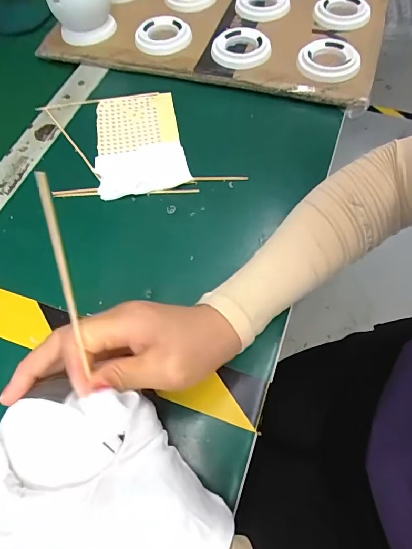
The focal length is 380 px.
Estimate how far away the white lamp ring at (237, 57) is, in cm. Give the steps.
Endpoints: (210, 49), (271, 49)
True size ≈ 7.3 cm
Apparent size = 271 − 210 = 61 px
Distance = focal length × true size / apparent size = 380 × 7.3 / 61 = 45.5 cm
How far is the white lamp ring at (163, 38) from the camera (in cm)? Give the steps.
Endpoints: (134, 36), (192, 36)
True size ≈ 7.5 cm
Apparent size = 192 − 134 = 58 px
Distance = focal length × true size / apparent size = 380 × 7.5 / 58 = 49.1 cm
